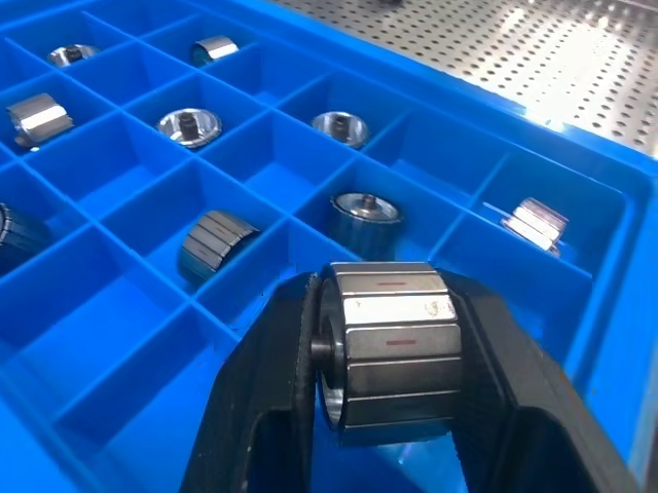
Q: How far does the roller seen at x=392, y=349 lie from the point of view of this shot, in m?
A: About 0.070 m
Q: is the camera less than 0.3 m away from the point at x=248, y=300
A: Yes
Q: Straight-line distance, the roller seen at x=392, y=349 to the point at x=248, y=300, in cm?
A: About 10.9 cm
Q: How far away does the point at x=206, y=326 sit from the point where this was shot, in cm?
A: About 14.4 cm
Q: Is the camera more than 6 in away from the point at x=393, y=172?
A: Yes
